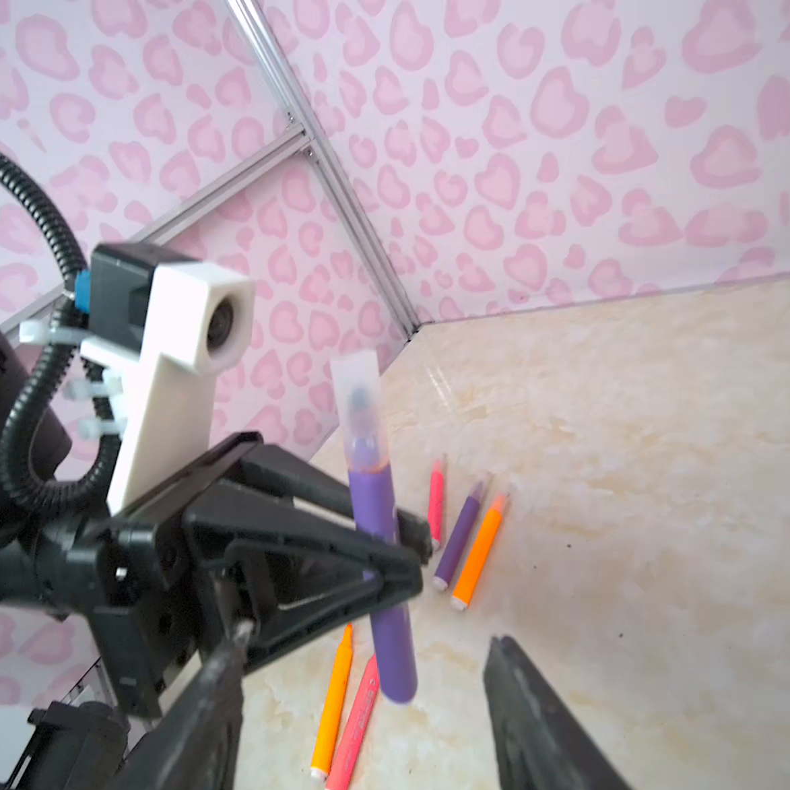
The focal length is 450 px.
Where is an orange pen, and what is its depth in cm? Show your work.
Position in the image: (475, 562)
Edges: (456, 609), (501, 493)
Size in the image = √((501 − 456)² + (609 − 493)²) = 124 px
Actual size ≈ 12.0 cm
Depth = focal length × actual size ÷ size in the image = 450 × 12.0 ÷ 124 = 43.5 cm
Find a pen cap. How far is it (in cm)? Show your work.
Position in the image: (358, 385)
Edges: (352, 354), (369, 470)
Size in the image = √((369 − 352)² + (470 − 354)²) = 117 px
Actual size ≈ 3.5 cm
Depth = focal length × actual size ÷ size in the image = 450 × 3.5 ÷ 117 = 13.5 cm
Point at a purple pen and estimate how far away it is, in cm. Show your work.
Position in the image: (470, 509)
Edges: (438, 590), (481, 481)
Size in the image = √((481 − 438)² + (590 − 481)²) = 117 px
Actual size ≈ 12.1 cm
Depth = focal length × actual size ÷ size in the image = 450 × 12.1 ÷ 117 = 46.5 cm
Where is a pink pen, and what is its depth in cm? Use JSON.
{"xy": [439, 467], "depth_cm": 55.7}
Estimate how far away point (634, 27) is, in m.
0.468
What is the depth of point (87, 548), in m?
0.143
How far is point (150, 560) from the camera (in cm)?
14.3
